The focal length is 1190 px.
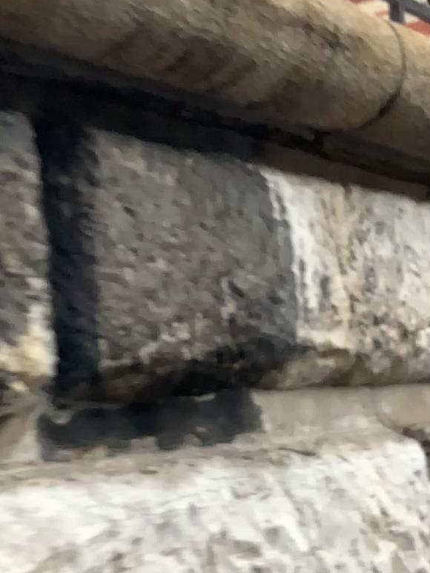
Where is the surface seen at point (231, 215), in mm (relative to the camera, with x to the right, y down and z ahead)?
(22, -98, 1628)

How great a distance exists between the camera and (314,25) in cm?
162

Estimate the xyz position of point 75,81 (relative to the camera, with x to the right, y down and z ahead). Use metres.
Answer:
(-0.17, -0.26, 1.48)

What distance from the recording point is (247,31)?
150 cm

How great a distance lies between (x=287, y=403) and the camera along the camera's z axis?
1827mm

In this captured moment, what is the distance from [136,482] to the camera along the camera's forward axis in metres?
1.39

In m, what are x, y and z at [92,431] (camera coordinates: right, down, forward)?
(-0.15, 0.17, 1.43)

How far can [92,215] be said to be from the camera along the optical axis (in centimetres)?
140

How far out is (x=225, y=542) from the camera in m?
1.47

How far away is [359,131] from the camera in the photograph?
1917mm

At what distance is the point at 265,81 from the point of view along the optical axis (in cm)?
162

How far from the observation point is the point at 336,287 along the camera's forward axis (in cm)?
188
